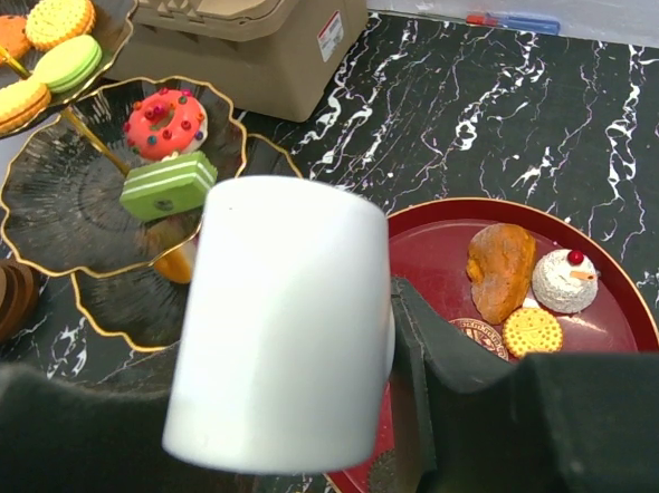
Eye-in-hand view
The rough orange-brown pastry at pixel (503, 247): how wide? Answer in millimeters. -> Roughly 57 mm.
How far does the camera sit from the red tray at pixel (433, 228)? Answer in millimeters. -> 491 mm from the camera.
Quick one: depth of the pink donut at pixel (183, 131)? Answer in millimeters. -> I'd say 395 mm.
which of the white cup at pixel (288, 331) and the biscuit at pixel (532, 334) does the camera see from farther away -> I'd go with the biscuit.
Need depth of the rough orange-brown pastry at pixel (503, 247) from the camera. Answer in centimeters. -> It's about 44.5 cm away.
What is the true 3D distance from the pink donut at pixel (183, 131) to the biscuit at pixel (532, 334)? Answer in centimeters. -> Around 33.6 cm, point to point.
